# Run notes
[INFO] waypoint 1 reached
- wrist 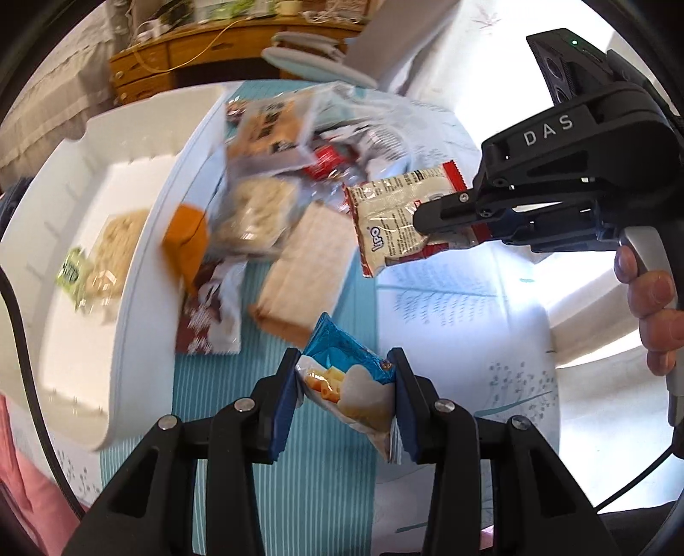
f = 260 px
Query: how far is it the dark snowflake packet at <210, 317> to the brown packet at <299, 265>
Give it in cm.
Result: approx. 8 cm
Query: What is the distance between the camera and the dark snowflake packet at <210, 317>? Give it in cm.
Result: approx. 17 cm
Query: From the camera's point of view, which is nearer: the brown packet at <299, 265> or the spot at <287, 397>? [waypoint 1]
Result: the spot at <287, 397>
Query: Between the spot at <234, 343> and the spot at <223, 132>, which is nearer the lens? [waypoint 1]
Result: the spot at <234, 343>
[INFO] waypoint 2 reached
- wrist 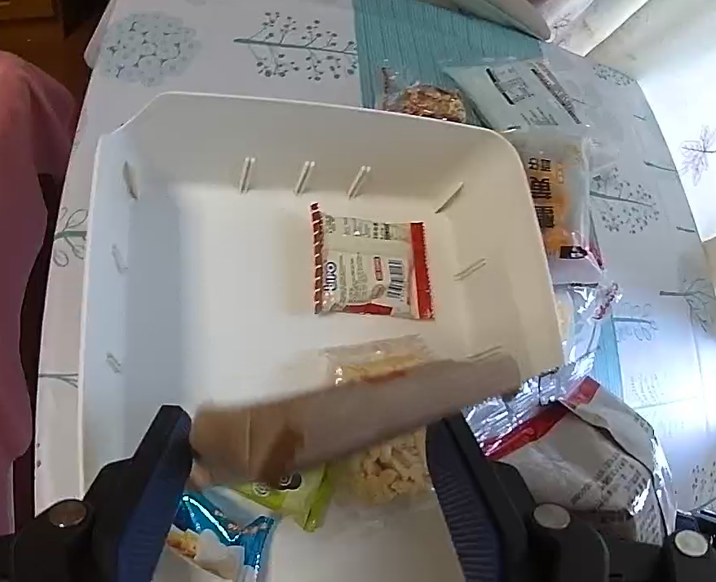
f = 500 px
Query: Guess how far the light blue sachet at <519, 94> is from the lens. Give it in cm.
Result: approx. 42 cm
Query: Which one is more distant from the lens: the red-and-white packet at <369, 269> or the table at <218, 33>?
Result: the table
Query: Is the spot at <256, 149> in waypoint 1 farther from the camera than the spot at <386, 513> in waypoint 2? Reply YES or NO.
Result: NO
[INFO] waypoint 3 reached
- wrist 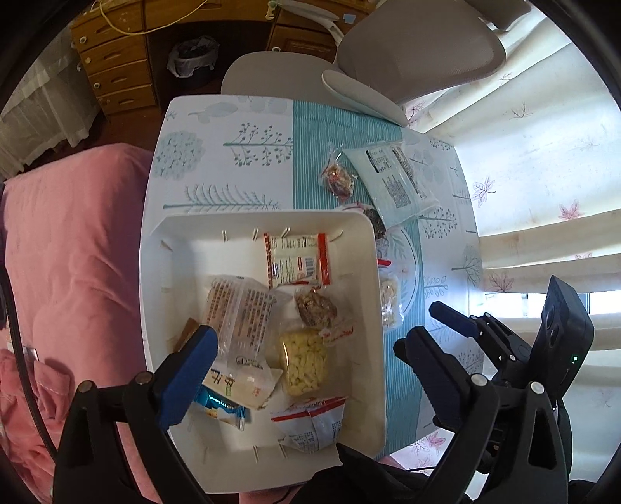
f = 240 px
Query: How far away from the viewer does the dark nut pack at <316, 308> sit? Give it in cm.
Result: approx. 28 cm
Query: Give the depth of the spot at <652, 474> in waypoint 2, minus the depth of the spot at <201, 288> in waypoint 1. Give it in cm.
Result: -6 cm
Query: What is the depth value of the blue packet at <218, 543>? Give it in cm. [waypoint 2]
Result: approx. 22 cm
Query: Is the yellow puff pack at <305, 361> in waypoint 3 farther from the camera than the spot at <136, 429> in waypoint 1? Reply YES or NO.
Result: YES
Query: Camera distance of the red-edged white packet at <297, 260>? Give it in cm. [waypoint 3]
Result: approx. 30 cm
